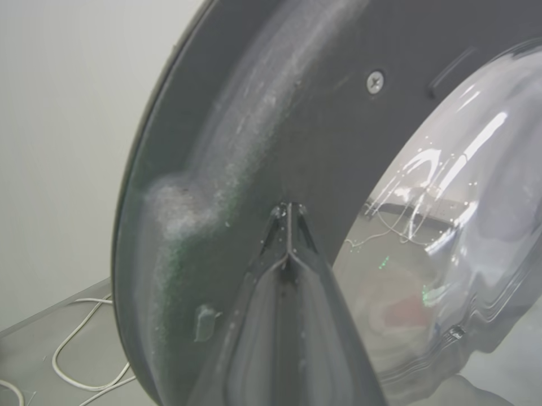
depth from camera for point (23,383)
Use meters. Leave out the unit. 0.631
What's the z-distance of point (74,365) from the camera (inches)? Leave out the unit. 26.4
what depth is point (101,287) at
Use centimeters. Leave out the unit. 84.8
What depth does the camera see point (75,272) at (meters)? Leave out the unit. 0.771
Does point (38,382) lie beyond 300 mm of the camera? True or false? true
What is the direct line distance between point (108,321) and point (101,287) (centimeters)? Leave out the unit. 12.0
